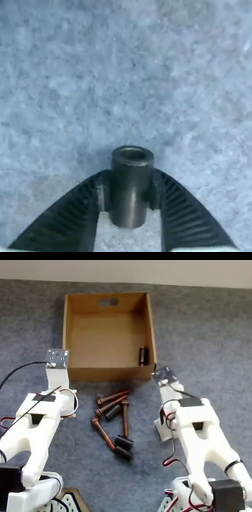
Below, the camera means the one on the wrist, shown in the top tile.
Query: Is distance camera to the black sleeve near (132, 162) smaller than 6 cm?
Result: No.
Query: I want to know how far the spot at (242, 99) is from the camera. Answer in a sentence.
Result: In camera coordinates, the spot at (242, 99) has a depth of 11.7 cm.
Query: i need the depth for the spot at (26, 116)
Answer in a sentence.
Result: The range from the camera to the spot at (26, 116) is 12.8 cm.
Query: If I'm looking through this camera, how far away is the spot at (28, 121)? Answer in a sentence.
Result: The distance from the camera to the spot at (28, 121) is 12.9 cm.
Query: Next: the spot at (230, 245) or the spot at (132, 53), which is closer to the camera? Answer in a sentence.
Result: Between the spot at (132, 53) and the spot at (230, 245), the nearer to the camera turns out to be the spot at (230, 245).
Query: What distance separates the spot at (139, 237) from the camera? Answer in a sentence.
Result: Measured from the camera, the spot at (139, 237) is 14.5 cm away.
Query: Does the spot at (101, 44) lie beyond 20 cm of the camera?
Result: No.
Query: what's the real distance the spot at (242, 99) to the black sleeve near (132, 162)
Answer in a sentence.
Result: The straight-line distance between the spot at (242, 99) and the black sleeve near (132, 162) is 6.0 cm.
